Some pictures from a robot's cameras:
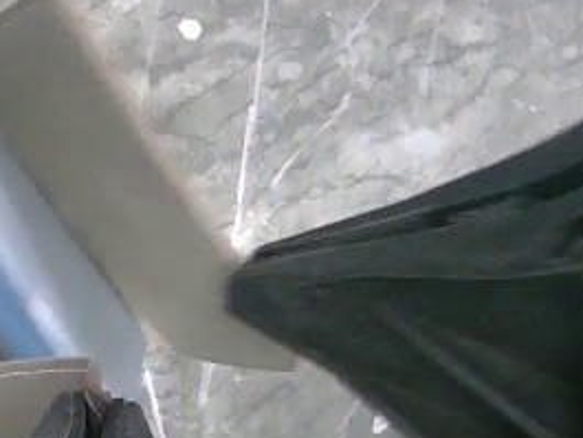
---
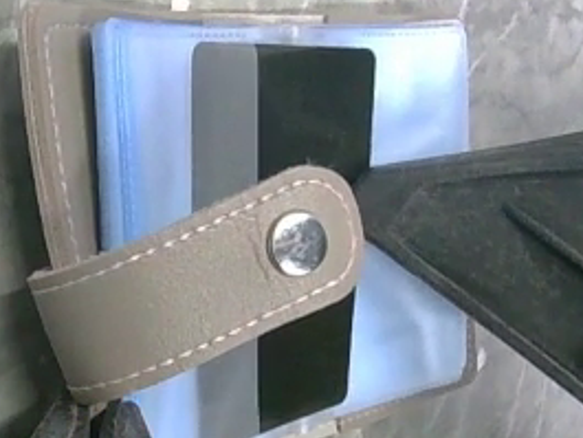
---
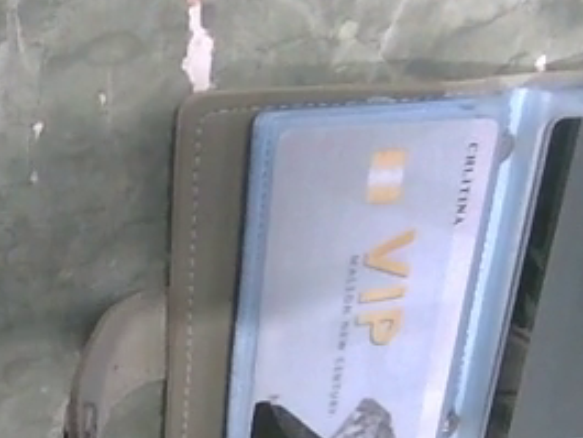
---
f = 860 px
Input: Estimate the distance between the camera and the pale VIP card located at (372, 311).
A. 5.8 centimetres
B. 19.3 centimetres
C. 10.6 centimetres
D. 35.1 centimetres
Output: B. 19.3 centimetres
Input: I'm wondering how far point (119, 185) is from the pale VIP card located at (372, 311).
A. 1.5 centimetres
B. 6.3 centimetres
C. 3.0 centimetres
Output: B. 6.3 centimetres
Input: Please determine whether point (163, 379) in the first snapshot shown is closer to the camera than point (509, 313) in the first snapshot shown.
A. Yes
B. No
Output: B. No
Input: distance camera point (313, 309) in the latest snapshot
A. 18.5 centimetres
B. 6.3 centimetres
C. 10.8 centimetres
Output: A. 18.5 centimetres
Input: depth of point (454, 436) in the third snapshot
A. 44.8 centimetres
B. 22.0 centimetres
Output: B. 22.0 centimetres
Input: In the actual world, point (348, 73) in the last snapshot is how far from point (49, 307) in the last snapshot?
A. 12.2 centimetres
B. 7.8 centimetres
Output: B. 7.8 centimetres
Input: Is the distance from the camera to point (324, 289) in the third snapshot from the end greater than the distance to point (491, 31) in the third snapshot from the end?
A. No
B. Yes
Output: A. No
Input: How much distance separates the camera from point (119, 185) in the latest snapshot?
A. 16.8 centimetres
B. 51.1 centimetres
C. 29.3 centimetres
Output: A. 16.8 centimetres
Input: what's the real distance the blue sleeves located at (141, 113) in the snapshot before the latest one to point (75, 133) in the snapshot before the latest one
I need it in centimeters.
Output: 1.2 centimetres.
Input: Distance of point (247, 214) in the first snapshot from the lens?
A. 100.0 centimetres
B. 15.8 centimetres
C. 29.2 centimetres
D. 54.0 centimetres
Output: C. 29.2 centimetres
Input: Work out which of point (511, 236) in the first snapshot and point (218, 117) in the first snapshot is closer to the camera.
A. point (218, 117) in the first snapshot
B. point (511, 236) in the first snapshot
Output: B. point (511, 236) in the first snapshot
